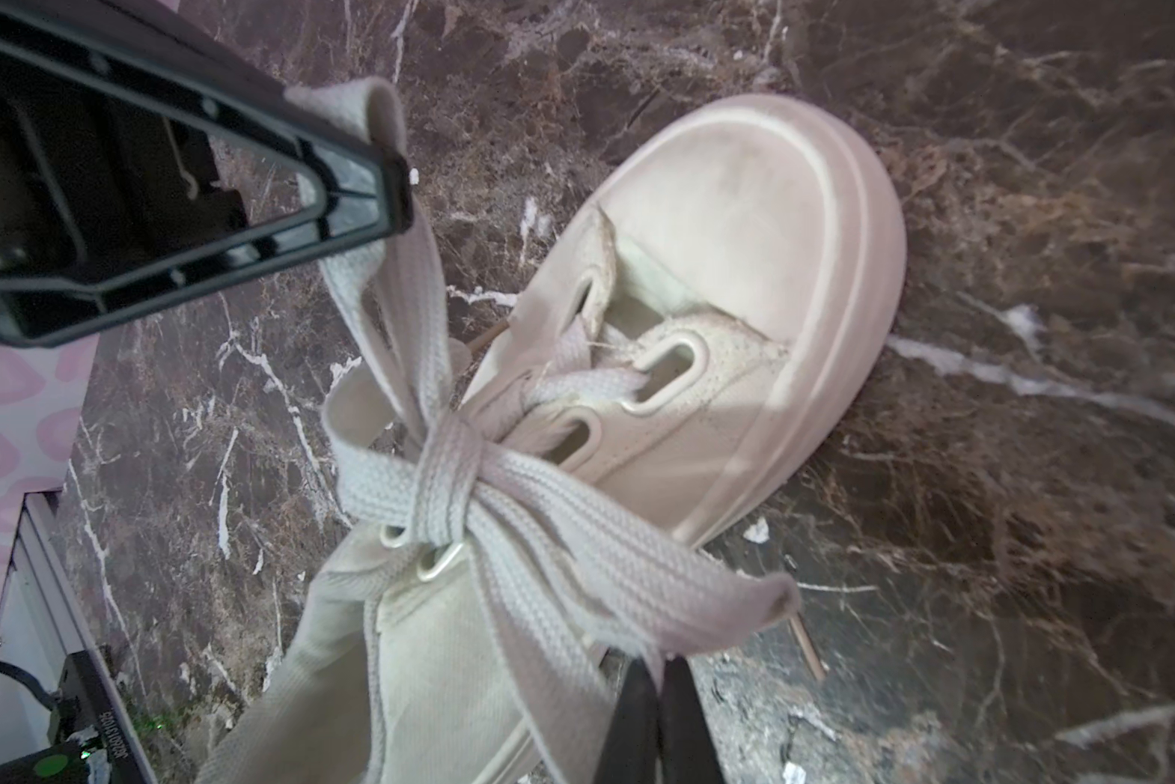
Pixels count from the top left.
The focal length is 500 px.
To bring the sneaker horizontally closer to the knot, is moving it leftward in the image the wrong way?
No
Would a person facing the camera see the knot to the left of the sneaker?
No
